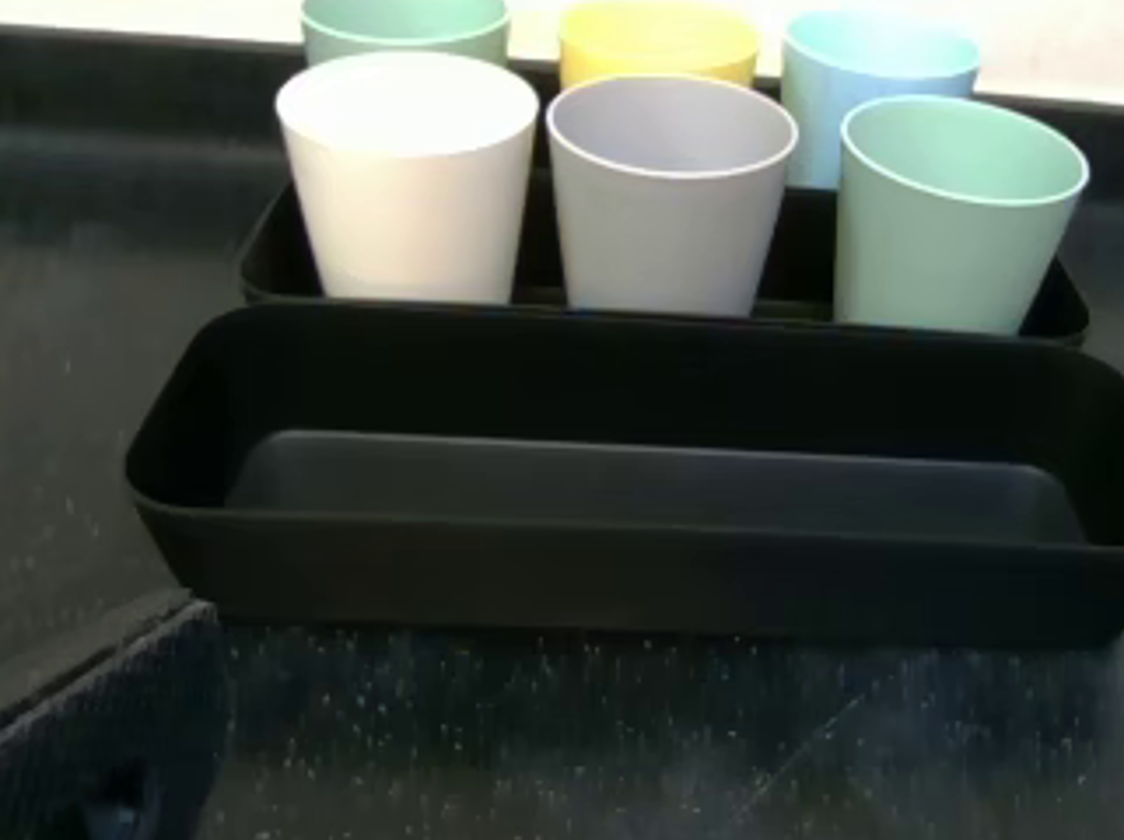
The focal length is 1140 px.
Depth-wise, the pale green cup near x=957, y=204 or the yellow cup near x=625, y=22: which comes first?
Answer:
the pale green cup
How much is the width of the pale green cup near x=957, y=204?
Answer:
0.064m
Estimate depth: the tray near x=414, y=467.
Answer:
0.330m
